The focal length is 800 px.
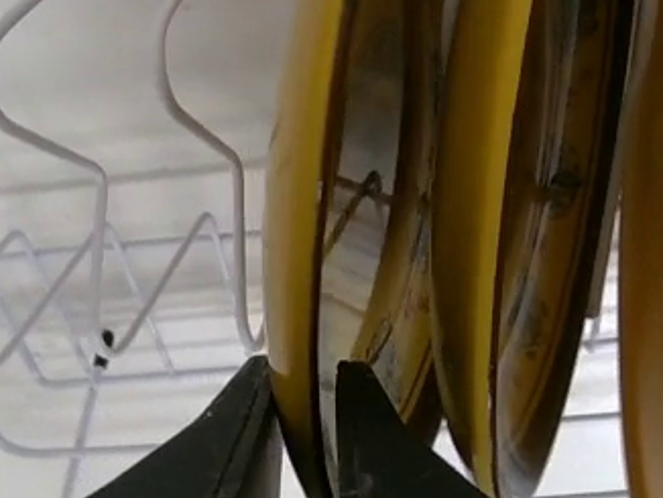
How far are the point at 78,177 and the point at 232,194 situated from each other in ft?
0.17

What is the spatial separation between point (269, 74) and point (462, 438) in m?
0.14

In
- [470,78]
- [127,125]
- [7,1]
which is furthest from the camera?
[127,125]

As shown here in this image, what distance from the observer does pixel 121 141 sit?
253 millimetres

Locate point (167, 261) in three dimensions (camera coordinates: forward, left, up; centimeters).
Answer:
(28.3, 5.8, -0.5)

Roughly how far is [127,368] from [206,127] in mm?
119

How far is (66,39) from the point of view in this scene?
232 mm

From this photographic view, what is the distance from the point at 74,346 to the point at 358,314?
190 millimetres

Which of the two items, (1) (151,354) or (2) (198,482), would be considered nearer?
(2) (198,482)

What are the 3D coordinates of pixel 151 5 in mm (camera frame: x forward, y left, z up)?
(226, 50, 68)

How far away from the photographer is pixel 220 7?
22.5cm

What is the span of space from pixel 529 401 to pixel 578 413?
17.6cm

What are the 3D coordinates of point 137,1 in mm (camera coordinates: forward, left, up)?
(225, 54, 69)

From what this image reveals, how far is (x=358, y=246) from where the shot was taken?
0.15 m

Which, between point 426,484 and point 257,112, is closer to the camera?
point 426,484

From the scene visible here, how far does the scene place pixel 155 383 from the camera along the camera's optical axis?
324 mm

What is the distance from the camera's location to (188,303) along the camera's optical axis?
0.29m

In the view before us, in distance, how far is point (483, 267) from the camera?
0.11 m

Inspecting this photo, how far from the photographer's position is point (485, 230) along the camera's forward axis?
0.374 feet

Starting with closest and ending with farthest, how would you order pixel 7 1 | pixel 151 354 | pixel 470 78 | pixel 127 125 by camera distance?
1. pixel 470 78
2. pixel 7 1
3. pixel 127 125
4. pixel 151 354

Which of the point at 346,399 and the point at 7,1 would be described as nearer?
the point at 346,399

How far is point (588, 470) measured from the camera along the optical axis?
355 mm

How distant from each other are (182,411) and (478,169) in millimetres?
250
